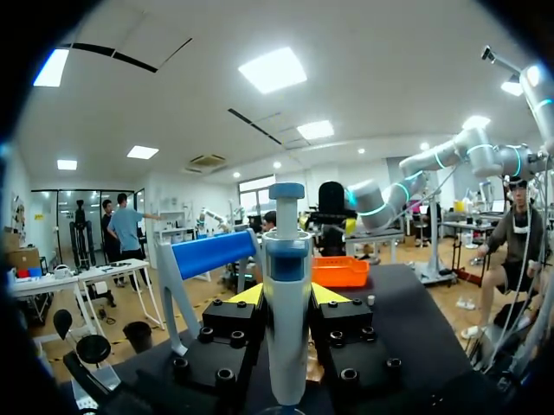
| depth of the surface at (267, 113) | 251 cm. |
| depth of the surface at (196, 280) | 300 cm. |
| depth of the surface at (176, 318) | 161 cm. |
